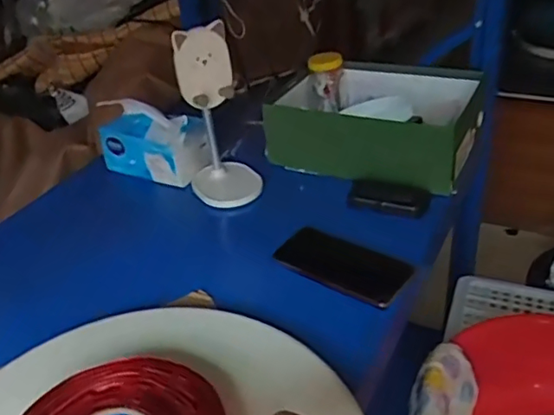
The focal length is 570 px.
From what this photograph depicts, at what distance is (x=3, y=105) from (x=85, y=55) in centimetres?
26.4

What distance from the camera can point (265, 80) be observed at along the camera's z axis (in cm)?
155.5

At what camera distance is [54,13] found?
145.2 cm

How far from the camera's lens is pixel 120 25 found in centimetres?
137.0

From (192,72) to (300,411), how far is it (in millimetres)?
477

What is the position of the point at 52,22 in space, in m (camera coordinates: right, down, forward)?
(-0.585, -0.481, 1.473)

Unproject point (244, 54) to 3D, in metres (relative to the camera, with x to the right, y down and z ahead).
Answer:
(-0.086, -0.406, 1.505)

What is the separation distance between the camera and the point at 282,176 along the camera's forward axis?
905 mm

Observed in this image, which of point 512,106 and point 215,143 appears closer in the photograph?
point 215,143

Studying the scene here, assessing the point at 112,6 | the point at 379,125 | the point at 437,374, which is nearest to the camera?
the point at 437,374

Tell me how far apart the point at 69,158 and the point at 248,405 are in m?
0.81

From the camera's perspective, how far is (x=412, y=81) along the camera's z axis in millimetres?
915

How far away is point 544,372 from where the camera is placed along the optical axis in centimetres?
76.3

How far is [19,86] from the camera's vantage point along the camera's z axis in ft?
4.67

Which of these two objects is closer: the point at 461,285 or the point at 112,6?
the point at 461,285

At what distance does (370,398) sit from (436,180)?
346 mm

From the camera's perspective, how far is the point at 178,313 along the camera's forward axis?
62.0 centimetres

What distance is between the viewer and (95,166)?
1034 millimetres

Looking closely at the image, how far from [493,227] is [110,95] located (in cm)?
118.2

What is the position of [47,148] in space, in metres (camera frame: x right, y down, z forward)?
(-0.519, -0.134, 1.281)

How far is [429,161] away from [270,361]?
1.353 feet

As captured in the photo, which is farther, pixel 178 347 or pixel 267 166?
pixel 267 166

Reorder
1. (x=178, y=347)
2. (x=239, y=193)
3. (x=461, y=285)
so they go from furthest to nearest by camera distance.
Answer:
(x=461, y=285) > (x=239, y=193) > (x=178, y=347)
